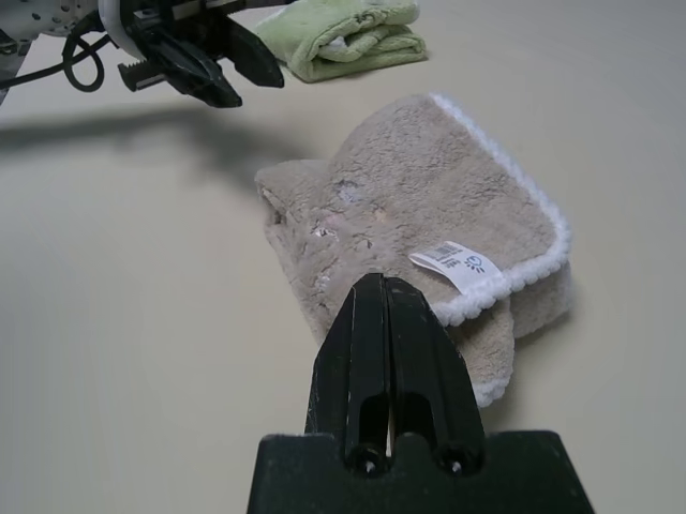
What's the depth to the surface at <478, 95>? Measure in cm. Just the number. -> 43.2
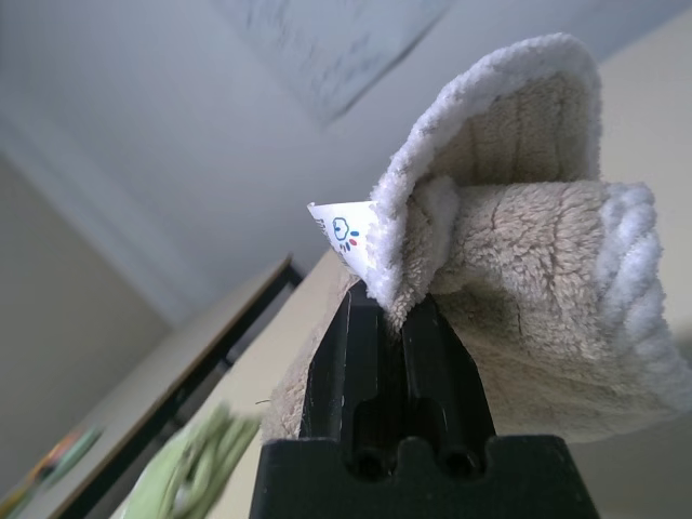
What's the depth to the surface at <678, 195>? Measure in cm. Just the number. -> 32.7
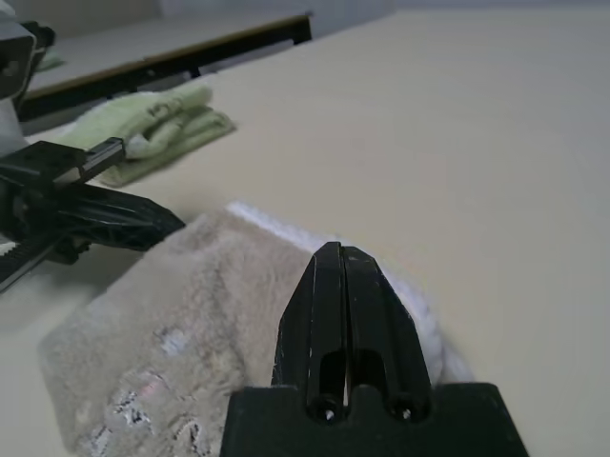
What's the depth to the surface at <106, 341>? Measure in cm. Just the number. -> 15.9
